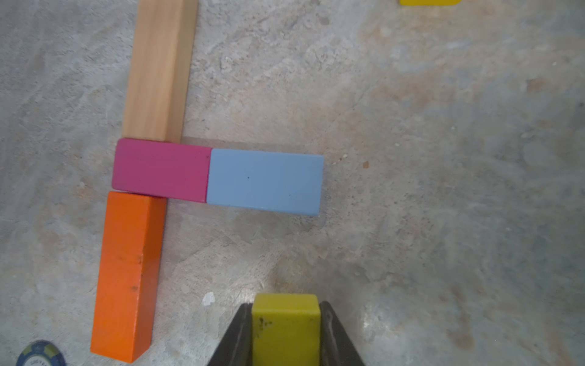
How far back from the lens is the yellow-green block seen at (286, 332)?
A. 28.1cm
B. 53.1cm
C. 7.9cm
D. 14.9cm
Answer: C
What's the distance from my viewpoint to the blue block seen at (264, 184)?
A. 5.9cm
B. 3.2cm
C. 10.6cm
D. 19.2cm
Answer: C
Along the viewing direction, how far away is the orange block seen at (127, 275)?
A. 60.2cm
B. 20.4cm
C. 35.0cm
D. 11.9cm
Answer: D
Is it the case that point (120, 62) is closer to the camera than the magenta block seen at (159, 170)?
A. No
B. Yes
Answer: A
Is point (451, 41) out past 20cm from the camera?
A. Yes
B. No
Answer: B
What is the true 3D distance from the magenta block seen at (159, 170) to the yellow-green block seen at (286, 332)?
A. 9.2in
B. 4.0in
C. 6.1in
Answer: B
